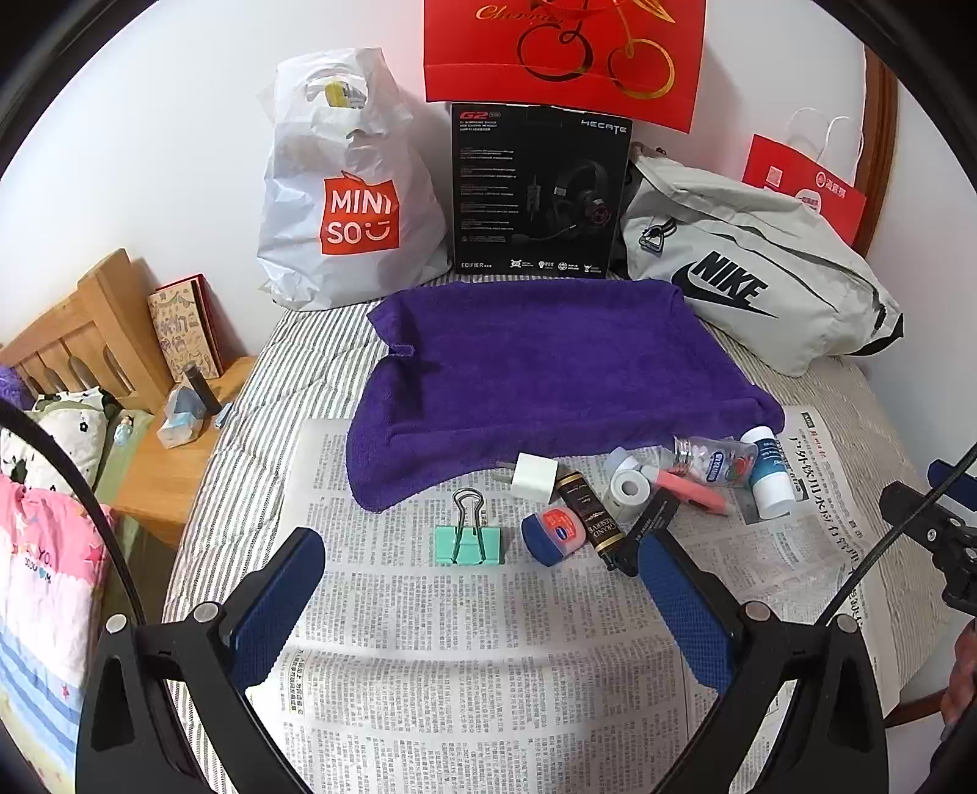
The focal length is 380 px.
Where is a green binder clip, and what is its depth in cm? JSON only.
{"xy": [459, 544], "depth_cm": 23.1}
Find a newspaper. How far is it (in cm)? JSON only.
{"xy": [412, 677], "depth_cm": 17.7}
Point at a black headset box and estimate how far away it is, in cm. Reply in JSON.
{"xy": [537, 174], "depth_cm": 36.2}
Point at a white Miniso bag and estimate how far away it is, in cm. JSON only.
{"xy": [354, 218], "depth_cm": 32.3}
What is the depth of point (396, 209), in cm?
32.1
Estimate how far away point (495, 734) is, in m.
0.154
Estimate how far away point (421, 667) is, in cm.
18.3
